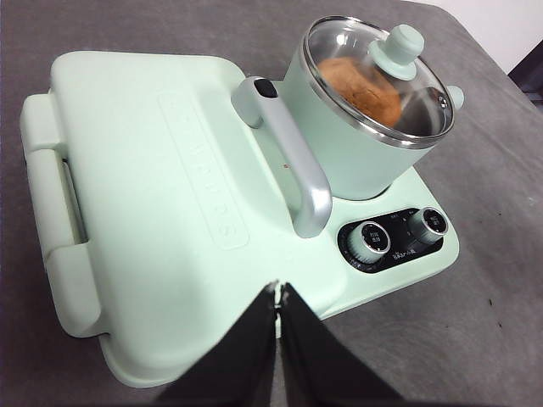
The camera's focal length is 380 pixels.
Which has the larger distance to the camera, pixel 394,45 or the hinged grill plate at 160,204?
pixel 394,45
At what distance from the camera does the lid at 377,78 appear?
13.6 inches
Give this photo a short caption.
Mint green cooker on a dark table
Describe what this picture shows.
A pale green countertop cooking appliance with a closed hinged cover, a small pot with a clear lid and two control knobs sits on a dark surface, with a black gripper at the bottom edge.
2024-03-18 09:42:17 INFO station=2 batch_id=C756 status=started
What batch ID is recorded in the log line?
The batch ID is C756.
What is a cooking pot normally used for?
It is used for heating and cooking food.
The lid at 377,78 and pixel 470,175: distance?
12.9 inches
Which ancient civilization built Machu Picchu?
The Inca built Machu Picchu.
